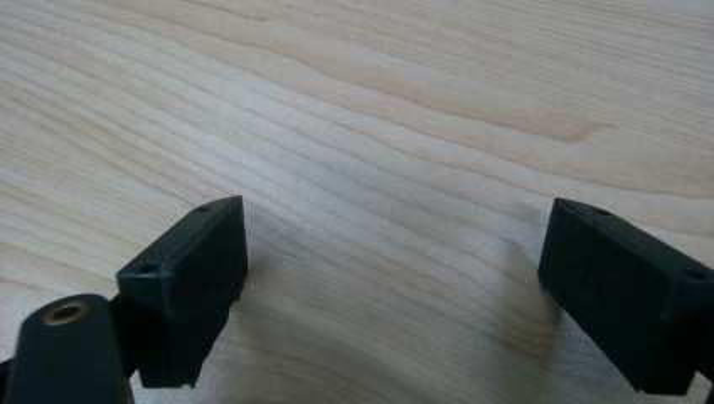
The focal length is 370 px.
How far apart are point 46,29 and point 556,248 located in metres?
0.203

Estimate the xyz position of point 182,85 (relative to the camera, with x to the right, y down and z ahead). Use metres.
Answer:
(-0.064, -0.043, 0.135)

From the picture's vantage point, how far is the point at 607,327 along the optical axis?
7.0cm

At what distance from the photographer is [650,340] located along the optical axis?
0.061 m

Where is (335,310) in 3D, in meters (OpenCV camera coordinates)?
(-0.005, 0.029, 0.097)

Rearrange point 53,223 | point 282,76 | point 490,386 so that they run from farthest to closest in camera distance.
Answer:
1. point 282,76
2. point 53,223
3. point 490,386

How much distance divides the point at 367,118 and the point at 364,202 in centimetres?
3.3

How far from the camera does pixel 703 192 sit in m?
0.113

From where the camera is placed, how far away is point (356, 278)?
0.332 ft

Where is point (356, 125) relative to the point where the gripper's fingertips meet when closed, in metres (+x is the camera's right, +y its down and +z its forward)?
(-0.009, -0.033, 0.013)

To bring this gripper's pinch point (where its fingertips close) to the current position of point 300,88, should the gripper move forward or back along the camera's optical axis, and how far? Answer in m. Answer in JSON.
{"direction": "forward", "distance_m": 0.021}

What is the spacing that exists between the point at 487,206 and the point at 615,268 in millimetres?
45

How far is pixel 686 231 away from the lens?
4.21 inches

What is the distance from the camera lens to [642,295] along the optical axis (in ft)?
0.203

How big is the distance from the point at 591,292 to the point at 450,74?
3.60 inches

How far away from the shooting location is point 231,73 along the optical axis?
0.137 metres

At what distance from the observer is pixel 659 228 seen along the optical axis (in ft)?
0.353

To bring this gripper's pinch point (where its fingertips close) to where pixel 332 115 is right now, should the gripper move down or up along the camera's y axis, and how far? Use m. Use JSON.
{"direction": "up", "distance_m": 0.037}

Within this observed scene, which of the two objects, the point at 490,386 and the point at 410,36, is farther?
the point at 410,36

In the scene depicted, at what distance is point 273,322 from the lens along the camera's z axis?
0.097 m

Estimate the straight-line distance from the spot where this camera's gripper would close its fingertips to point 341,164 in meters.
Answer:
0.024

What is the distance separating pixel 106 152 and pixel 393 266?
102 mm

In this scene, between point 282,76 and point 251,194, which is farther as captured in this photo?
point 282,76

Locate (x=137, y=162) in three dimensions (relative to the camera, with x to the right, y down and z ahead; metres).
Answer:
(-0.072, -0.013, 0.119)

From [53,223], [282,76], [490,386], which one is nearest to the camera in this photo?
[490,386]

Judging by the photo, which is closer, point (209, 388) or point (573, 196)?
point (209, 388)

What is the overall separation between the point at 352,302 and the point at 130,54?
129 millimetres
